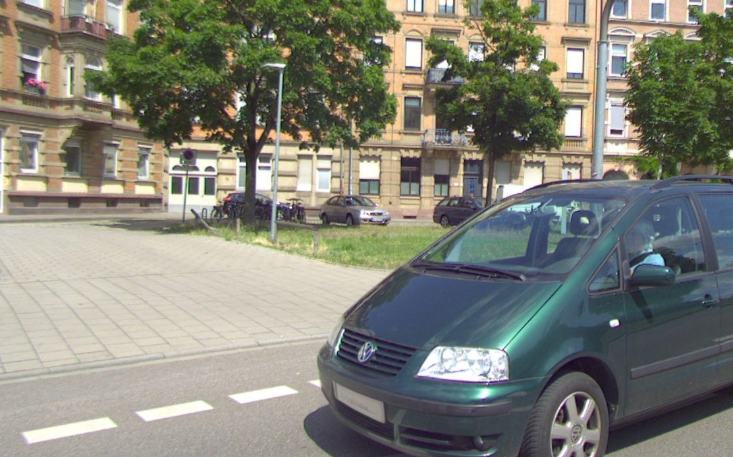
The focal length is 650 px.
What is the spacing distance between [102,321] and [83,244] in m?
10.4

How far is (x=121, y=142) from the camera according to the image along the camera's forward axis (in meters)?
36.0

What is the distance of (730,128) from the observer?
77.6 feet

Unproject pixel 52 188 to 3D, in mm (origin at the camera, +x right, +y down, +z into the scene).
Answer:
(-14769, -1872, 32161)

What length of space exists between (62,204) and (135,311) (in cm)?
2700

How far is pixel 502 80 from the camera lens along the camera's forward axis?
2188 centimetres

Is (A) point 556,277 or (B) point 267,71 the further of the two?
(B) point 267,71

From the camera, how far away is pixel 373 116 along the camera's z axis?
25.1 metres

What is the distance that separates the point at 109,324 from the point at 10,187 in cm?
2599

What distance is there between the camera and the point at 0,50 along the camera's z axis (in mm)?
29422

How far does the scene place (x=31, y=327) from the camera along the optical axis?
7.51m

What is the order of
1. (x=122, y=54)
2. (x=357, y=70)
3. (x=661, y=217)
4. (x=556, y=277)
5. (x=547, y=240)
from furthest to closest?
(x=122, y=54), (x=357, y=70), (x=547, y=240), (x=661, y=217), (x=556, y=277)

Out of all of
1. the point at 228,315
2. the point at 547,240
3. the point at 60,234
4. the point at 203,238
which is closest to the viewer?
the point at 547,240

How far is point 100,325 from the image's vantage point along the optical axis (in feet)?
25.1

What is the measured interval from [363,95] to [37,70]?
57.5ft

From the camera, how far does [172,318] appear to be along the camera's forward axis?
8.13 meters

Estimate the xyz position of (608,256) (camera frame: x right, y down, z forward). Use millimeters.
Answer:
(1417, 160, 3725)

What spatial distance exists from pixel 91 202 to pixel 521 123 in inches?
892

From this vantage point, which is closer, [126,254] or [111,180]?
[126,254]

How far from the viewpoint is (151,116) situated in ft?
79.2

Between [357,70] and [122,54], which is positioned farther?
[122,54]

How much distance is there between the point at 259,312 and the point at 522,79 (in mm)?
16138

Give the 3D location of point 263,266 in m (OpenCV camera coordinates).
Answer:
(-1.96, 0.70, 12.85)
